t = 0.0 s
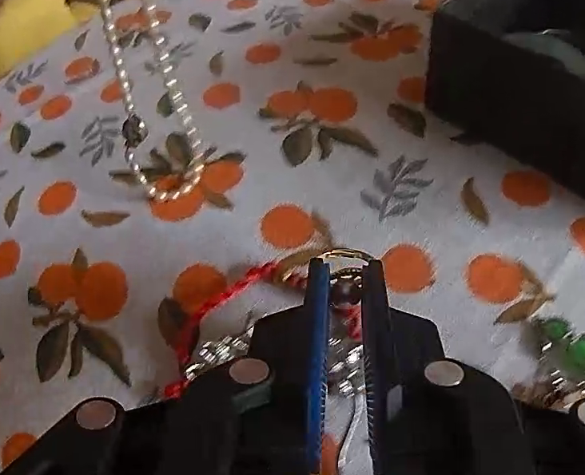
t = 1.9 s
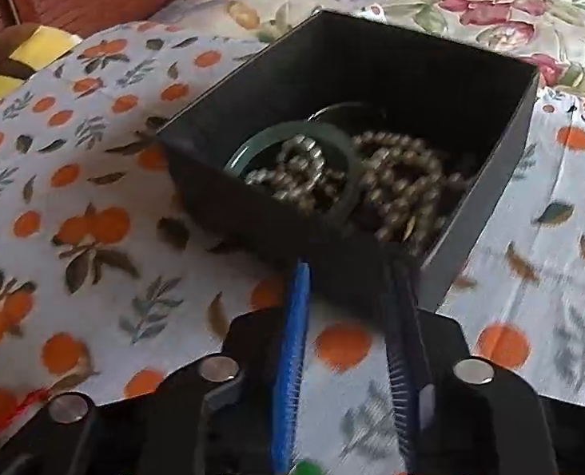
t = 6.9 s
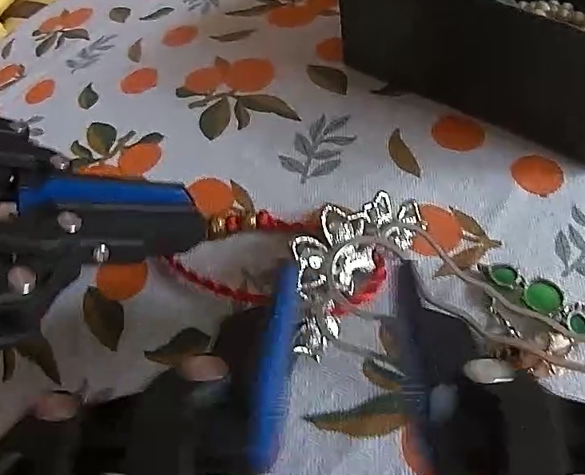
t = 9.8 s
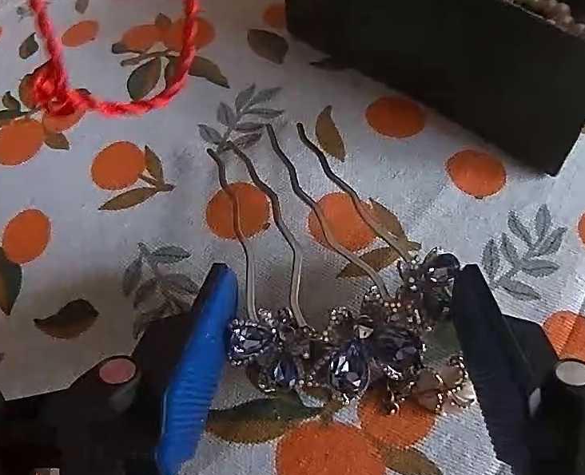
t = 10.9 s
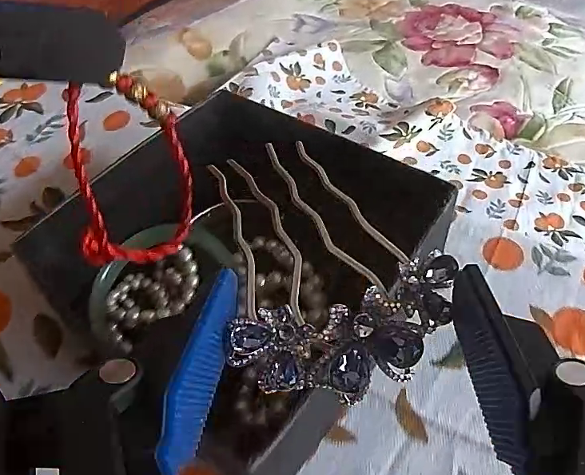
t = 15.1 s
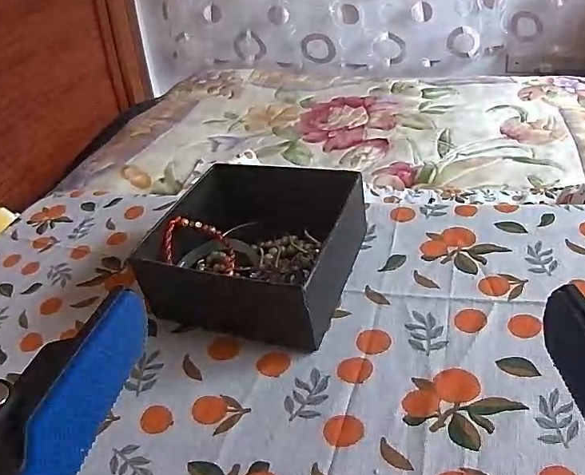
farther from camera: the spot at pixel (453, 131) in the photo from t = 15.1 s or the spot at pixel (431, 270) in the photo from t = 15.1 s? spot at pixel (453, 131) in the photo from t = 15.1 s
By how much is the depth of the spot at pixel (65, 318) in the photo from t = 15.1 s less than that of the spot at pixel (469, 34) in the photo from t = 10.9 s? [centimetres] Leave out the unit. 56.7
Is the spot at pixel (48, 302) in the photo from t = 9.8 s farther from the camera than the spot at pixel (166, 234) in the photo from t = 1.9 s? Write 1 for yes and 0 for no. 0
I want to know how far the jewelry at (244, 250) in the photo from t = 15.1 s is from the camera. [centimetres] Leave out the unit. 36.4
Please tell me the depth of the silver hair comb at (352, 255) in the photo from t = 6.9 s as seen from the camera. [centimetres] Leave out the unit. 15.3
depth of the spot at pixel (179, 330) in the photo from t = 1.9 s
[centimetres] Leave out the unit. 20.6
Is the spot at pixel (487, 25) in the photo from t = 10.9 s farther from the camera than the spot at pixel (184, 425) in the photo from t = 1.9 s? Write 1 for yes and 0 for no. 1
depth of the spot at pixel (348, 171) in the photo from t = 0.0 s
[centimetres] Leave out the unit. 21.0
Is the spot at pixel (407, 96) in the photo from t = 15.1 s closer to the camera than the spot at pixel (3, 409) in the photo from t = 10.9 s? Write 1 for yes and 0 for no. 0
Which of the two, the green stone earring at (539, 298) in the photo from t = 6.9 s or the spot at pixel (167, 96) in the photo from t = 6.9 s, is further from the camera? spot at pixel (167, 96) in the photo from t = 6.9 s
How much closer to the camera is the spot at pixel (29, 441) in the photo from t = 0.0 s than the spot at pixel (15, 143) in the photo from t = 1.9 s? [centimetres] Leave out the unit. 16.4
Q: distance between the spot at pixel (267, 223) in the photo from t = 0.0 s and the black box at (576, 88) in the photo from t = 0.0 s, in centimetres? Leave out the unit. 13.1
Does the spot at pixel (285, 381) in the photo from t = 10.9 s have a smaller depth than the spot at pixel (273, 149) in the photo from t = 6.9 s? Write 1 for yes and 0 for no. 1
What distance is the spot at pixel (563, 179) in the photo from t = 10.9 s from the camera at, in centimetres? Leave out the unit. 63.0
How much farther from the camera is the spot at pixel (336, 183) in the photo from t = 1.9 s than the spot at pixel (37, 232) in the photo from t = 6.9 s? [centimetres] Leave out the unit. 10.7
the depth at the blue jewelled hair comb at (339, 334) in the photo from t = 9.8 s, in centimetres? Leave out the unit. 12.4
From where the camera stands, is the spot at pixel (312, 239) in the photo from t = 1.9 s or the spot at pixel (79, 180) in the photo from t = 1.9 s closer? spot at pixel (312, 239) in the photo from t = 1.9 s
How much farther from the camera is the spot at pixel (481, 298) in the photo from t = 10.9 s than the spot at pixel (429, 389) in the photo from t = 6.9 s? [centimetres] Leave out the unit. 2.2
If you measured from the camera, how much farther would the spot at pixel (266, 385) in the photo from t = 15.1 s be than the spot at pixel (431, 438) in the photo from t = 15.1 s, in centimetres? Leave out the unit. 4.9
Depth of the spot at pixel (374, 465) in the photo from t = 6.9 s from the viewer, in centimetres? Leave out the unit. 12.4
